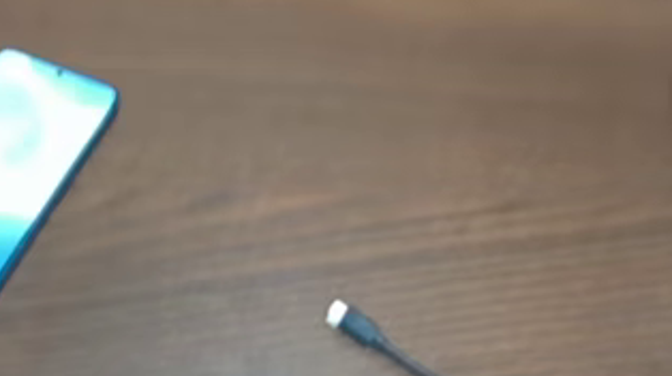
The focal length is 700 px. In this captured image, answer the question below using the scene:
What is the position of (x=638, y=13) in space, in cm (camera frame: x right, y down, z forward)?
(25.8, -14.8, 62.5)

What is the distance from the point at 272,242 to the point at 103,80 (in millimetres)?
145

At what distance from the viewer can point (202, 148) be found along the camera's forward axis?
15.81 inches

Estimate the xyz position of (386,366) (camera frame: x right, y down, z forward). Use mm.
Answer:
(25, 91, 347)

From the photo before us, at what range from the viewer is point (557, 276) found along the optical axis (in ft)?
1.365

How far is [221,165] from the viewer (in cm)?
39.8

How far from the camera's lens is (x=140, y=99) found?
1.351 ft

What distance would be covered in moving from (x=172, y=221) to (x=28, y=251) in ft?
0.240

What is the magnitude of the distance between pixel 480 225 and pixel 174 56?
216 mm

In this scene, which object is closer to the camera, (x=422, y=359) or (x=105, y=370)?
(x=105, y=370)

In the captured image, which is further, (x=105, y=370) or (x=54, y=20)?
(x=54, y=20)

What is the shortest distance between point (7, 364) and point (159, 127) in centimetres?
16.2

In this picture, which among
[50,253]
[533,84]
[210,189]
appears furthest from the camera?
[533,84]

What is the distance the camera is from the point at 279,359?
0.333 m

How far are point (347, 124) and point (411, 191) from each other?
6.0cm

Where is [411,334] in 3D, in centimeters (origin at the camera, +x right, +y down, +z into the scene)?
(4.0, 7.7, 36.4)

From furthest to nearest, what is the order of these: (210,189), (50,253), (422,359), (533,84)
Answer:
(533,84), (210,189), (422,359), (50,253)

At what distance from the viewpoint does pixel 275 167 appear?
1.337ft

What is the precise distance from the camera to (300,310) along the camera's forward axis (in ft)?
1.161

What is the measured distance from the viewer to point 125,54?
1.412 ft

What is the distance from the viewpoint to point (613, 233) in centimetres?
45.2

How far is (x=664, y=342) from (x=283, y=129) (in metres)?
0.258

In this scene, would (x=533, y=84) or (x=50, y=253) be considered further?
(x=533, y=84)
